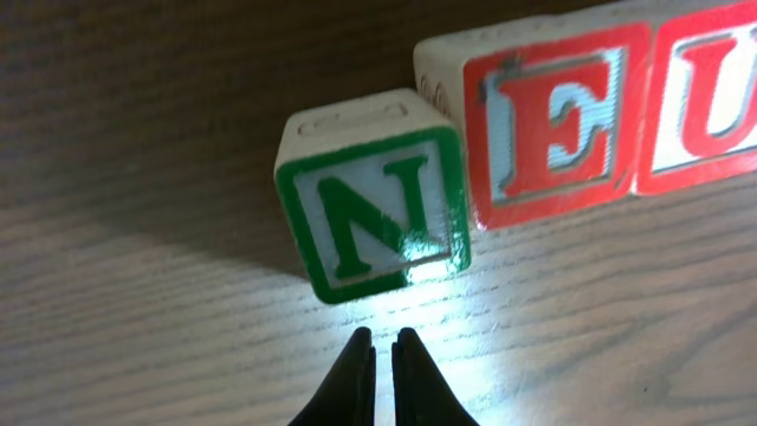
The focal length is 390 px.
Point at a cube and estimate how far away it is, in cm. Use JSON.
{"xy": [369, 173], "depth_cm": 5.7}
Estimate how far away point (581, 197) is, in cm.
6.7
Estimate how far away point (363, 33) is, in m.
0.078
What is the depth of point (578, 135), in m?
0.062
